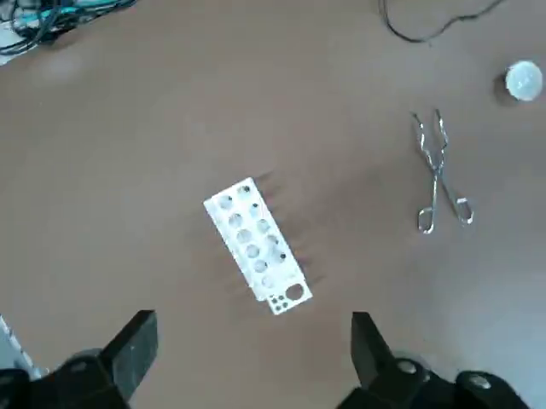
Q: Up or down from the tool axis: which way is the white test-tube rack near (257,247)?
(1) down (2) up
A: (1) down
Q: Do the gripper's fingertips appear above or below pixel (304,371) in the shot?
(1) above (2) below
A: (1) above
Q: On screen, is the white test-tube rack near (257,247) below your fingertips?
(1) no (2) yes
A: (1) no
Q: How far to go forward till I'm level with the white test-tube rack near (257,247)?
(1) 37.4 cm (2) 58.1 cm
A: (1) 37.4 cm
